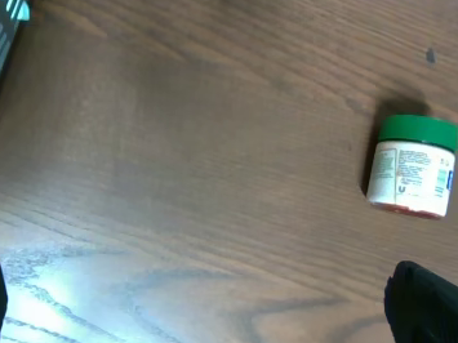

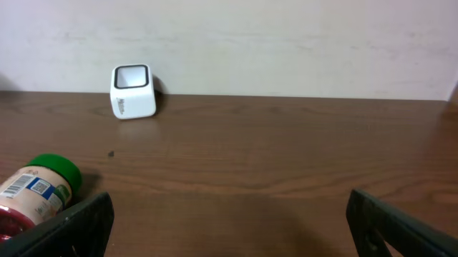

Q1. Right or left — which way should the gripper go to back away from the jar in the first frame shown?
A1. Left

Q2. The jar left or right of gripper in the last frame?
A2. Left

